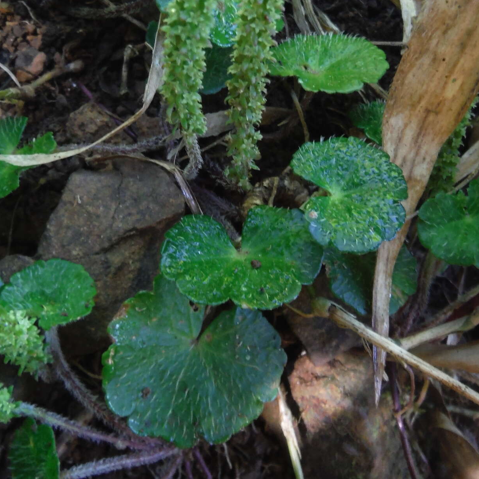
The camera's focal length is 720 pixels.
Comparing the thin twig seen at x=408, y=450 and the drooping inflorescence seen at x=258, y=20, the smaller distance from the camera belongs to the drooping inflorescence.
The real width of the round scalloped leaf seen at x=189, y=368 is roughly 4.3 centimetres.
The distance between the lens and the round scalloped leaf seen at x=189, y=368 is 17.9 centimetres.
